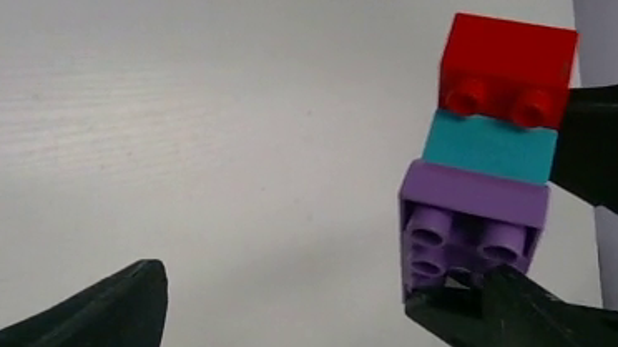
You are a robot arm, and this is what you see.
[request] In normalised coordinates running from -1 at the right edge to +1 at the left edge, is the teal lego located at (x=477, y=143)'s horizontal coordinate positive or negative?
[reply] negative
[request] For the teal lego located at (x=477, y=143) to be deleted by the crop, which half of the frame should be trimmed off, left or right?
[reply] right
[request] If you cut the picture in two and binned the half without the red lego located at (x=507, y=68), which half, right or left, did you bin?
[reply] left
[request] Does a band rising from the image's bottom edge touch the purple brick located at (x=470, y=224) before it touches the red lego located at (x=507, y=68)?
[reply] yes
